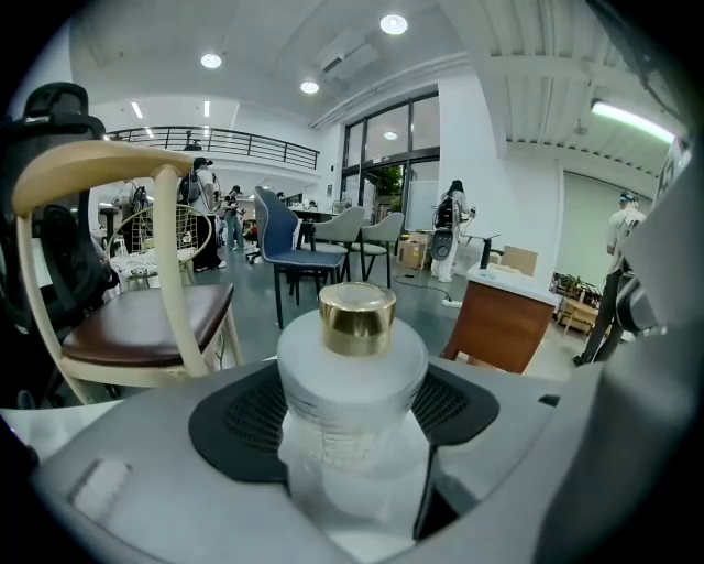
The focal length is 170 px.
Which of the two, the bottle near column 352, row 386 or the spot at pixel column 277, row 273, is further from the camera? The spot at pixel column 277, row 273 is further away.
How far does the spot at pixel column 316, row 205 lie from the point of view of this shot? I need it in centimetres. It's roughly 551.6 centimetres from the lens.
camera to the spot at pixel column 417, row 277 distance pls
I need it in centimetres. Roughly 245.5 centimetres.
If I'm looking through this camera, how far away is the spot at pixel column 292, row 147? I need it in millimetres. 4714 millimetres.
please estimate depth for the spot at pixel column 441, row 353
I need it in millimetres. It's roughly 850 millimetres from the lens.
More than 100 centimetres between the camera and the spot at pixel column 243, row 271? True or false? True
